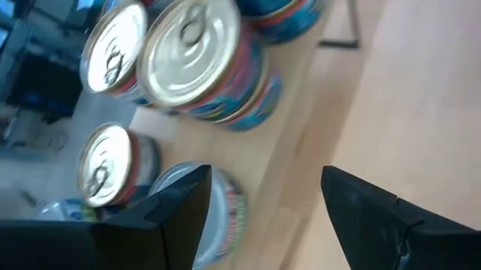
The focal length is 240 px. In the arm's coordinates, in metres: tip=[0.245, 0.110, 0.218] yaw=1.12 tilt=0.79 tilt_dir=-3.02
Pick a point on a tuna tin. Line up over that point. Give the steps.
Tuna tin: at (119, 168)
Going straight down, the gripper lands at: (339, 199)
Offset right in the picture ≈ -0.172 m
Offset up in the picture ≈ 0.025 m
Picture right, in the arm's axes = (cos(yaw), sin(yaw)) = (cos(1.12), sin(1.12)) = (0.436, 0.900)
Picture up, in the arm's axes = (-sin(yaw), cos(yaw)) = (-0.900, 0.436)
Move = offset right × picture right + offset up × picture up = -0.172 × (0.436, 0.900) + 0.025 × (-0.900, 0.436) = (-0.097, -0.144) m
Goal = tip + move = (0.245, 0.110) + (-0.097, -0.144) = (0.148, -0.034) m
Distance to move = √((-0.097)² + (-0.144)²) = 0.174 m
Already lined up (within 0.02 m)? 0.174 ≥ 0.02, so no
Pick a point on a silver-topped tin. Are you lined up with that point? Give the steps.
Silver-topped tin: at (114, 44)
Going straight down, the gripper lands at: (339, 199)
Offset right in the picture ≈ -0.138 m
Offset up in the picture ≈ 0.124 m
Picture right, in the arm's axes = (cos(yaw), sin(yaw)) = (cos(1.12), sin(1.12)) = (0.436, 0.900)
Picture up, in the arm's axes = (-sin(yaw), cos(yaw)) = (-0.900, 0.436)
Move = offset right × picture right + offset up × picture up = -0.138 × (0.436, 0.900) + 0.124 × (-0.900, 0.436) = (-0.172, -0.070) m
Goal = tip + move = (0.245, 0.110) + (-0.172, -0.070) = (0.073, 0.040) m
Distance to move = √((-0.172)² + (-0.070)²) = 0.186 m
Lined up (within 0.02 m)? 0.186 ≥ 0.02, so no
